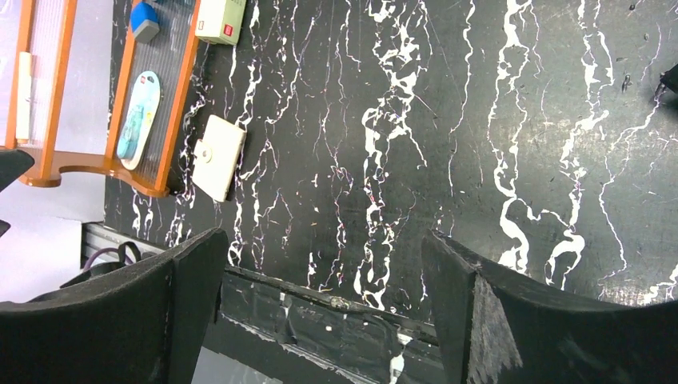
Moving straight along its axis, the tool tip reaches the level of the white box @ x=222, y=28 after 377 millimetres.
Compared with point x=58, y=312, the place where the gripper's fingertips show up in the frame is higher.
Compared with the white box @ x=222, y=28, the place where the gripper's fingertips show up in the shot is lower.
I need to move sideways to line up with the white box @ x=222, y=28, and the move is 140 millimetres to the left.
